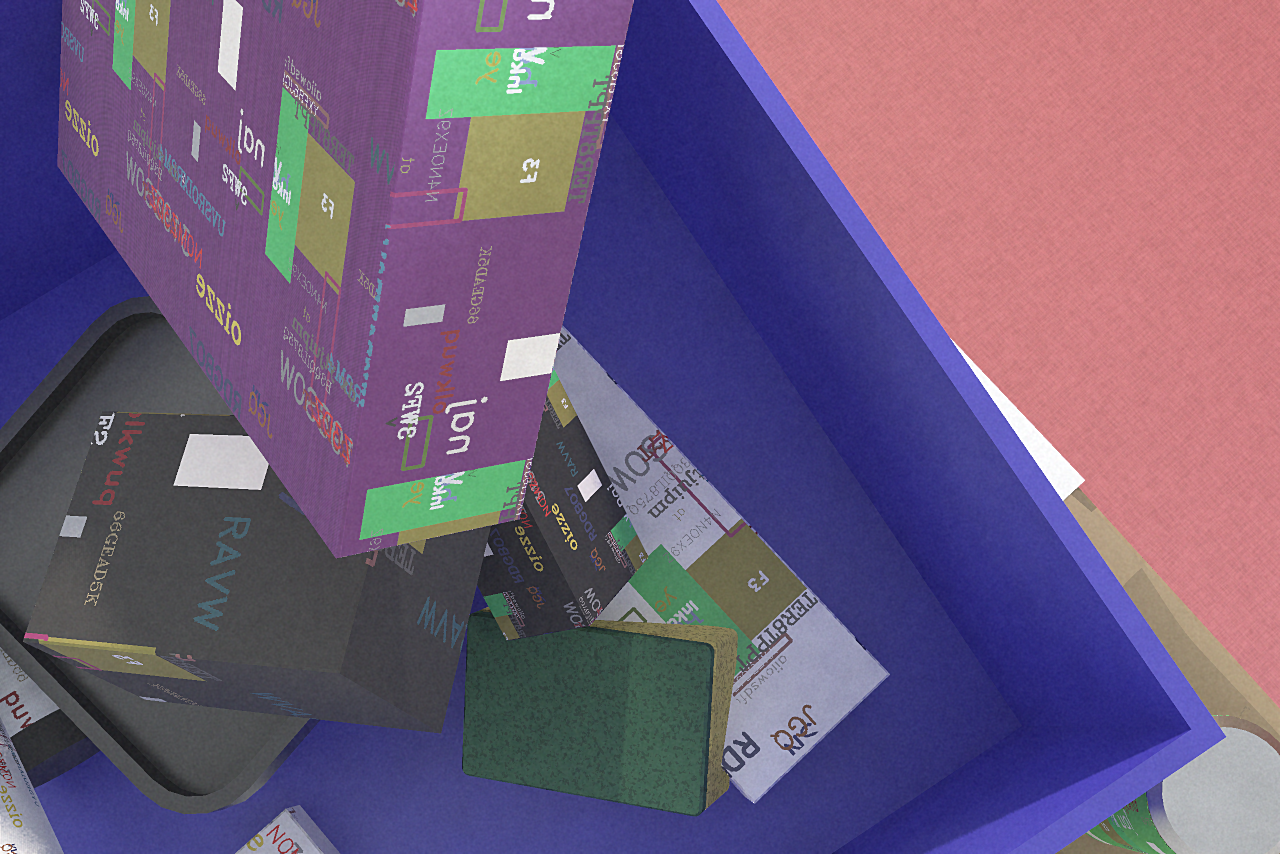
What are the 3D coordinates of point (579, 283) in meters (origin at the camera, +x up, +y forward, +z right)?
(0.063, 0.728, -0.027)

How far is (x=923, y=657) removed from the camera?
69.9 centimetres

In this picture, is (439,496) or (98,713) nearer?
(439,496)

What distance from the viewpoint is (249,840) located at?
687 mm

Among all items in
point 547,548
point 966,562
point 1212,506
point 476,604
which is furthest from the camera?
point 1212,506

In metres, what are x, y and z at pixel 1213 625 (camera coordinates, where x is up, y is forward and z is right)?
(-0.180, 1.496, 0.519)

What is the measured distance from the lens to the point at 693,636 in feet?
2.025

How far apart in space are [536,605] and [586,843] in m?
0.147

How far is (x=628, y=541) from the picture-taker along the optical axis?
1.999 ft

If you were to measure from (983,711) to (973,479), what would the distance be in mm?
189

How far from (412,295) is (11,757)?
31.3 centimetres

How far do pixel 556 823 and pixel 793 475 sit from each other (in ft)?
0.583

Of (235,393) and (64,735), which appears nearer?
(235,393)

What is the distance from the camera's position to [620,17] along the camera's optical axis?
373 millimetres

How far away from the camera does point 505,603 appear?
1.952ft

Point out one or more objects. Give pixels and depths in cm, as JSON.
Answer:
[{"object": "box", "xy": [244, 587], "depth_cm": 51.2}]

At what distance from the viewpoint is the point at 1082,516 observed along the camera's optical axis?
71.3 centimetres

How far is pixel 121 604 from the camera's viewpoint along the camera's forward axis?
52.6cm
